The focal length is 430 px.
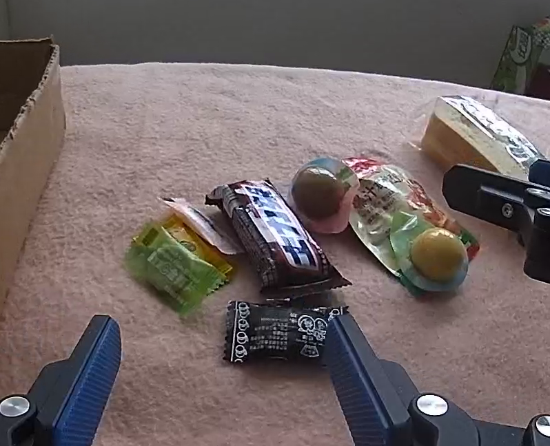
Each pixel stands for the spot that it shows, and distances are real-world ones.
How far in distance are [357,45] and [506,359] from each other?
0.768 meters

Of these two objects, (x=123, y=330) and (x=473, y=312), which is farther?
(x=473, y=312)

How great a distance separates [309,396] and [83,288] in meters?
0.105

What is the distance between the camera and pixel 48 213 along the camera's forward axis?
0.651 ft

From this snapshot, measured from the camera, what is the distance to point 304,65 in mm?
824

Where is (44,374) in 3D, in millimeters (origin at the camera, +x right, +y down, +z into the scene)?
(-50, 35, 80)

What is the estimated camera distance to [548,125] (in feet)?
1.328

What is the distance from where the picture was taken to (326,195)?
21.7 centimetres

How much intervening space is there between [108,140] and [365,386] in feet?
0.725

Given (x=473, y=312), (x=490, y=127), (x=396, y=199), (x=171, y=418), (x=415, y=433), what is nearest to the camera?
(x=415, y=433)

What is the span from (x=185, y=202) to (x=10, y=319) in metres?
0.109

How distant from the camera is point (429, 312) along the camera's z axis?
0.642ft

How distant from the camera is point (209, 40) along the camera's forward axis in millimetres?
742

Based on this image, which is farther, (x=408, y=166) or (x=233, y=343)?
(x=408, y=166)

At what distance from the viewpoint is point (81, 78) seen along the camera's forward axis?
298 mm

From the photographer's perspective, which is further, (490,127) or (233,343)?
(490,127)

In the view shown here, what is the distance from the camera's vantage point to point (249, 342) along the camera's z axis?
0.542 feet

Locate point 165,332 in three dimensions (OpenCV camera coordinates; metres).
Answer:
(-0.044, 0.045, 0.164)

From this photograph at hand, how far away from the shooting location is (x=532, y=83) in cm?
83.0

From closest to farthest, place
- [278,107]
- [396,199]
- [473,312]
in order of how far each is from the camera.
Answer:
[473,312] → [396,199] → [278,107]

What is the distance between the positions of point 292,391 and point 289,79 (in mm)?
267

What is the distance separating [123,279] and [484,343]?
0.175 metres

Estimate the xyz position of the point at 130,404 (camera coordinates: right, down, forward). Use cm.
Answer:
(-5.1, 6.7, 13.9)
